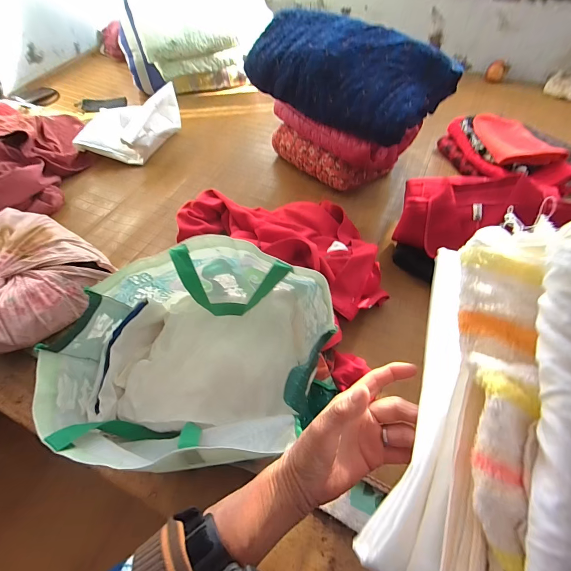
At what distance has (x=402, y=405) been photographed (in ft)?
0.87

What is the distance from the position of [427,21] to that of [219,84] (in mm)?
900

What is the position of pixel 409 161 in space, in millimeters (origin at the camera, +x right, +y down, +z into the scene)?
(436, -436, 1091)

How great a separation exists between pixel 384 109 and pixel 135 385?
0.77 m

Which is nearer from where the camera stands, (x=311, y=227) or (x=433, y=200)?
(x=433, y=200)

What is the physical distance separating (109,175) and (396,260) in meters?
0.98

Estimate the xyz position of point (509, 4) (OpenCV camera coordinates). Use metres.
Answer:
(0.828, -1.040, 1.174)

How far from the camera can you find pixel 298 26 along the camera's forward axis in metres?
0.84

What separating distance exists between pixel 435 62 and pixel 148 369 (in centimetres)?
88.7

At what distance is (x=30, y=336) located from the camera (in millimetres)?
620

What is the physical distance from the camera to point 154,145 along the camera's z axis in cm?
110.7

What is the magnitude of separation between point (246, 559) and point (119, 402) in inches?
13.49

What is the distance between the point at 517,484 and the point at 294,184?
947 millimetres

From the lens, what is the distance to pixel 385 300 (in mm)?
719

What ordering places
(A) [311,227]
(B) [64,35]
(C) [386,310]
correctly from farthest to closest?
1. (B) [64,35]
2. (A) [311,227]
3. (C) [386,310]

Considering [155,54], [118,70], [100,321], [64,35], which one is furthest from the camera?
[118,70]

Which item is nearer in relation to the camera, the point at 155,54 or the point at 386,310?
the point at 386,310

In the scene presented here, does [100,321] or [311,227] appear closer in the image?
[100,321]

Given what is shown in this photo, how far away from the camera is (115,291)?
1.487 ft

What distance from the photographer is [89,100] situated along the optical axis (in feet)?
4.16

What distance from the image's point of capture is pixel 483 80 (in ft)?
4.36

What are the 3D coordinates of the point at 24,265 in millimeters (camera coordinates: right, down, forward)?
(-605, -46, 690)

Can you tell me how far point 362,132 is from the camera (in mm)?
762
